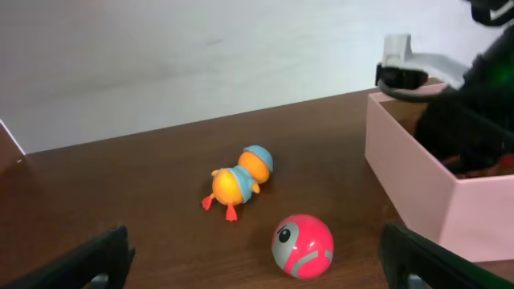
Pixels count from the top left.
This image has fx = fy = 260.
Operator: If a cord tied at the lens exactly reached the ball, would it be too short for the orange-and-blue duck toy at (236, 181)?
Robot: yes
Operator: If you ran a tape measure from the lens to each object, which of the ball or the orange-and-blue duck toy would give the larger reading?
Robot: the orange-and-blue duck toy
